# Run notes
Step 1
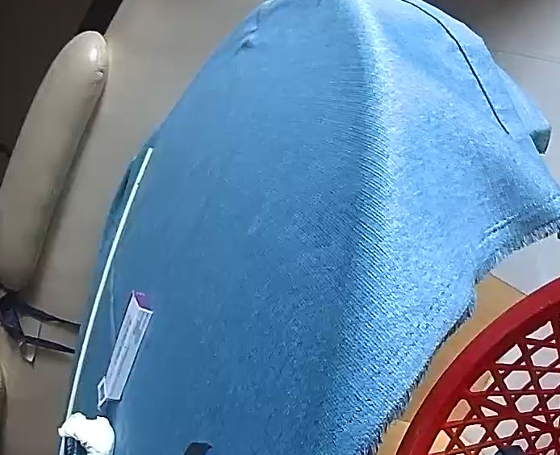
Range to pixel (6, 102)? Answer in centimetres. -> 411.1
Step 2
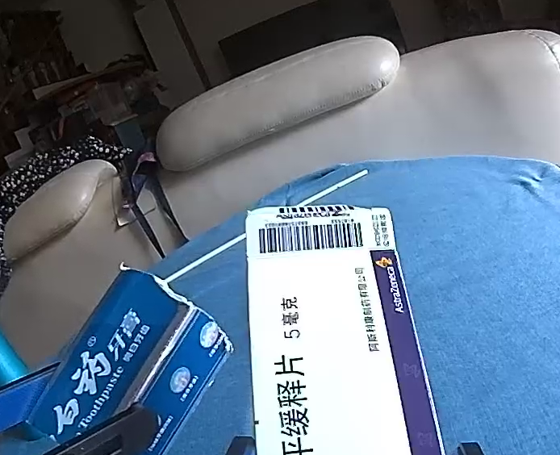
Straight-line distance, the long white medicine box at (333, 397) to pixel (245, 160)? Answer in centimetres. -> 91.8
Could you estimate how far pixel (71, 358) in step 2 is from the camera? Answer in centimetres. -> 20.3
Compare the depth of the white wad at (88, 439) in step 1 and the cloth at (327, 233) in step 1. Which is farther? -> white wad
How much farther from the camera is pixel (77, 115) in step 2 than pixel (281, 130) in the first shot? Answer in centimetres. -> 286.8
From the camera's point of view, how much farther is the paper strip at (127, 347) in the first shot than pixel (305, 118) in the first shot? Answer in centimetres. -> 15.1
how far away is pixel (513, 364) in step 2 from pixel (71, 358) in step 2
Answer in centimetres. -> 30.2
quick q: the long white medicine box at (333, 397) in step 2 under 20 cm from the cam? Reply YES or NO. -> YES.
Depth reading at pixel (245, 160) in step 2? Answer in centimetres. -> 101.1
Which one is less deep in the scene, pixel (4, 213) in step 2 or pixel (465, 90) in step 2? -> pixel (465, 90) in step 2
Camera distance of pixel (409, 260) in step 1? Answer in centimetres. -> 19.5
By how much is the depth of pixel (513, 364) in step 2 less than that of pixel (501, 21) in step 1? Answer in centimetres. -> 82.0
